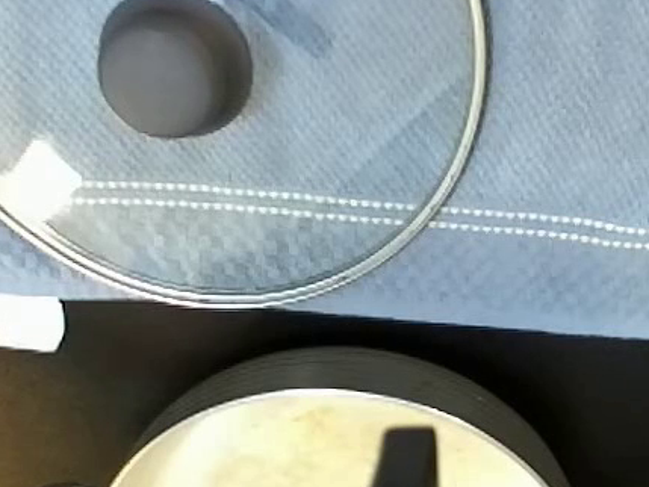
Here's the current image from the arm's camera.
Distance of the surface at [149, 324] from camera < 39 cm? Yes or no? No
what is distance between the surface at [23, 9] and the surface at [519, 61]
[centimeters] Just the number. 22.3
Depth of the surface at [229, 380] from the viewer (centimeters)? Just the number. 58.1
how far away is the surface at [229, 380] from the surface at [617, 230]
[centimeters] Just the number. 21.2
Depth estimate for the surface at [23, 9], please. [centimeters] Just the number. 54.6
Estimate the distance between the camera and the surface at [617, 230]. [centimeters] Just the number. 54.5
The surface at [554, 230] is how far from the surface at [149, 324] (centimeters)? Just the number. 22.3
